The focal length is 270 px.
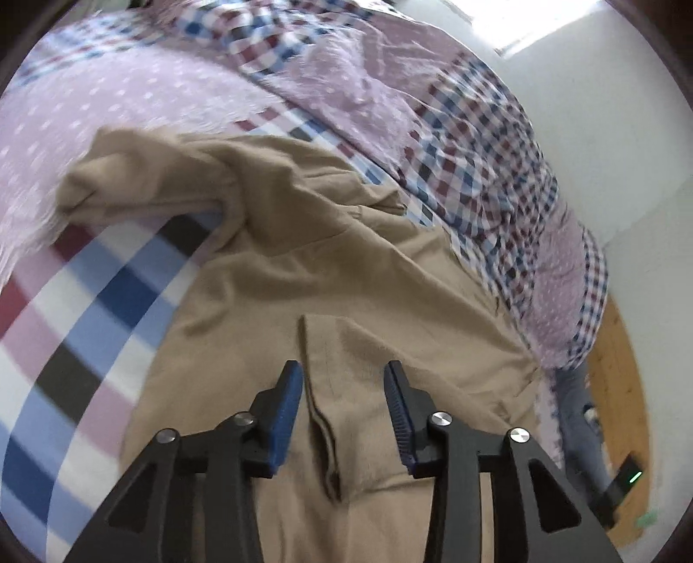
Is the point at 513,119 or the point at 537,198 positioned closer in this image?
the point at 513,119

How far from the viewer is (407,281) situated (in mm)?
207

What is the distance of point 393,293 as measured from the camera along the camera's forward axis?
201 mm

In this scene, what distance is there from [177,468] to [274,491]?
0.182 feet

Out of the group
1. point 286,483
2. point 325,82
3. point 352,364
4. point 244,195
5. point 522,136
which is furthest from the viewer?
point 522,136

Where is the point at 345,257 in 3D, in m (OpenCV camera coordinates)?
(0.004, -0.027, 0.167)

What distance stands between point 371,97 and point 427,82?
0.19m

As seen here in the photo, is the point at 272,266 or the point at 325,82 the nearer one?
the point at 272,266

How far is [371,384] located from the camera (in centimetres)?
15.3

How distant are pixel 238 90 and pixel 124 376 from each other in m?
0.31

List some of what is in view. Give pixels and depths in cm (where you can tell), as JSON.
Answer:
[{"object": "rumpled quilt", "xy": [412, 108], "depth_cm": 38.1}, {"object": "tan shirt", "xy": [302, 269], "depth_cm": 15.2}, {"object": "checked bed sheet", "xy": [87, 312]}]

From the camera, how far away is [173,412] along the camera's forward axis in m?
0.08

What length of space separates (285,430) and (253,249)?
9.2 cm

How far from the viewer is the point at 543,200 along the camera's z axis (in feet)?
2.01

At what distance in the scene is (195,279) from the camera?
11.3 cm

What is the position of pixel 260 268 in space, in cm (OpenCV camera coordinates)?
(-4.1, -1.7, 13.3)

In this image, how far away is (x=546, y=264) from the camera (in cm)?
61.7

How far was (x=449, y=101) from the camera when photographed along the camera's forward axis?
15.85 inches
